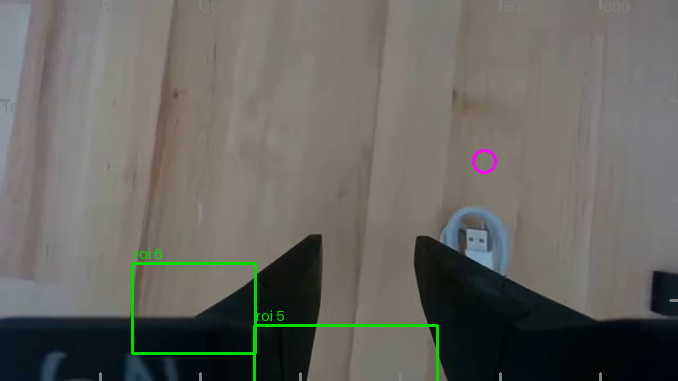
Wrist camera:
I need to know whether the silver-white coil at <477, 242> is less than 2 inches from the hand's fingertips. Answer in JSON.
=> {"answer": false}
